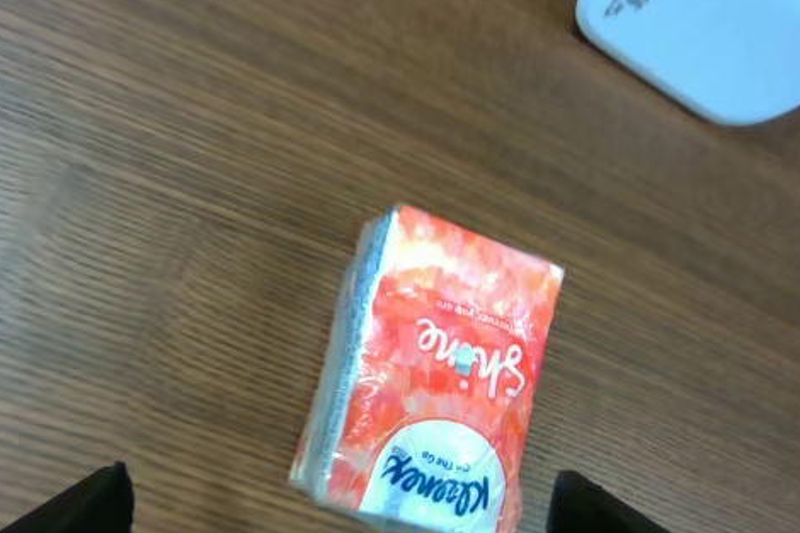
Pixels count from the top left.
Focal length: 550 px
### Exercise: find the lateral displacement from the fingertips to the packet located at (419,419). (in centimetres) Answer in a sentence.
Laterally, the packet located at (419,419) lies away from the gripper tips by 1.8 centimetres right.

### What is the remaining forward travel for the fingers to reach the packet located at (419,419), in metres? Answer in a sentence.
The along-axis distance from the fingertips to the packet located at (419,419) works out to 0.034 metres.

